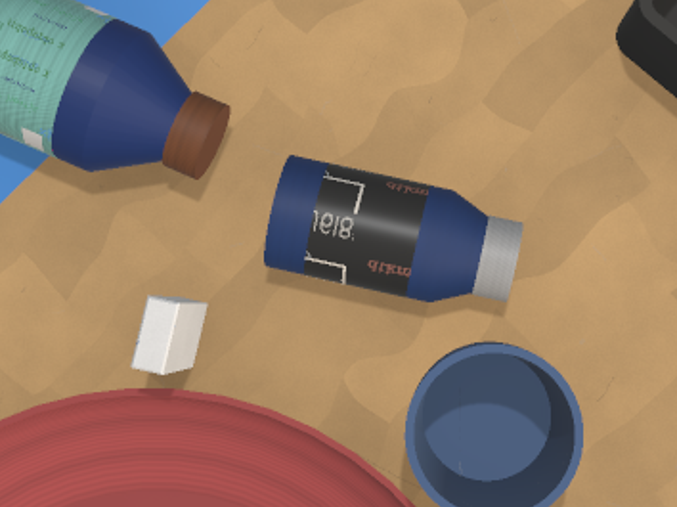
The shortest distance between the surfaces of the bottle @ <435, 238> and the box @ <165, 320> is 28 mm.
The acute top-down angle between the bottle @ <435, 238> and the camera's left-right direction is 13°.
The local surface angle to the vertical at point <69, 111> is 66°.
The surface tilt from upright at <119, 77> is 56°.
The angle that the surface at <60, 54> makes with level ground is 12°.
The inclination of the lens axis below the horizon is 85°.
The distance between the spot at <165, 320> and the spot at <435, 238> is 98 mm.
